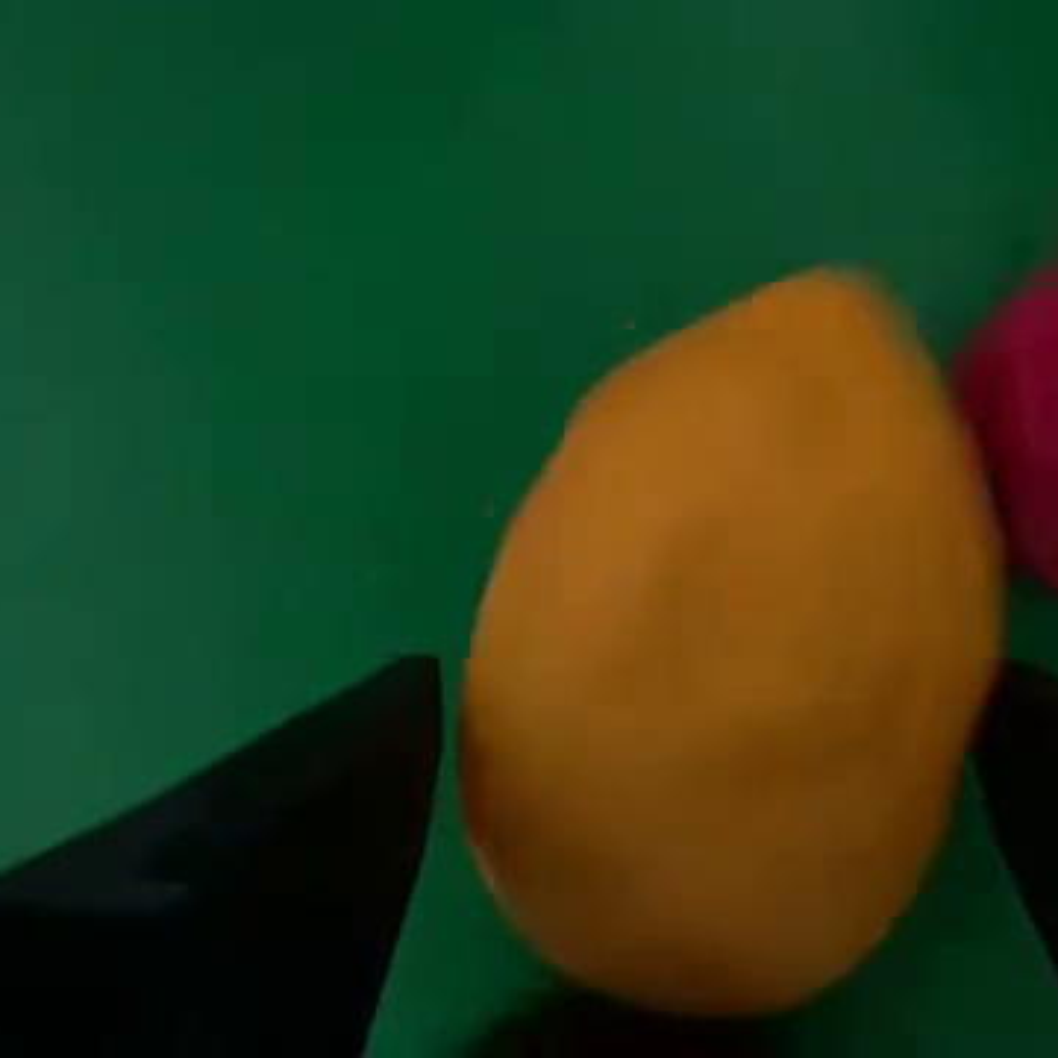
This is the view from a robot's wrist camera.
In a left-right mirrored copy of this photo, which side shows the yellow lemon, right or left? left
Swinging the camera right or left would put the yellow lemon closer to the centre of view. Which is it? right
